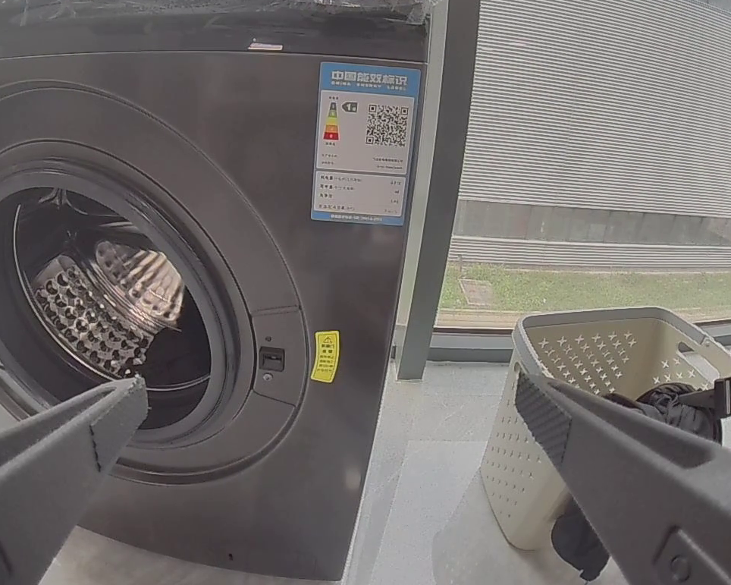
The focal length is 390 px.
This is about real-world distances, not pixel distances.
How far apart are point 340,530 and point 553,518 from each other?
0.309 metres

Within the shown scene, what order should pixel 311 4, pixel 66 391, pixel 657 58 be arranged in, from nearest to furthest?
pixel 311 4, pixel 66 391, pixel 657 58

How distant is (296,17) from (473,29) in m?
0.595

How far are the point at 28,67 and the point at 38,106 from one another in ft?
0.113

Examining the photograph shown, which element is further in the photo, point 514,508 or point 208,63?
point 514,508

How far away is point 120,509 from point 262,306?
44.4 centimetres

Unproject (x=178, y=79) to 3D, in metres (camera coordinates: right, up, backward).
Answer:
(-0.127, 0.139, -0.220)

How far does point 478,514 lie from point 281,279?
68.2cm

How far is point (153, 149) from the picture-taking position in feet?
0.833

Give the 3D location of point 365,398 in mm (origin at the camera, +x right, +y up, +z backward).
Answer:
(1, -96, -363)

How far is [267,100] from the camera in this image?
0.231m

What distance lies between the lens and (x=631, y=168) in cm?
94.3

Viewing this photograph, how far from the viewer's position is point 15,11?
0.176 m

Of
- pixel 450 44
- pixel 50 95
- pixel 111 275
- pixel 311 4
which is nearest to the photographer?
pixel 311 4

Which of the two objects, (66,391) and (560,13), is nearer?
(66,391)

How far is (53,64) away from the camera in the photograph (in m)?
0.205

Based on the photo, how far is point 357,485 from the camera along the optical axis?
43.2 cm

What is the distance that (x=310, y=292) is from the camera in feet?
1.008

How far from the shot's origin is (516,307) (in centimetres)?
114.8

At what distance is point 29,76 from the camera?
209 mm

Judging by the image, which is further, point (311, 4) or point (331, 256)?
point (331, 256)

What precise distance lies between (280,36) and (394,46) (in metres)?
0.075

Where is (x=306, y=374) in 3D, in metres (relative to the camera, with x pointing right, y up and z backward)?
(-0.050, -0.073, -0.352)
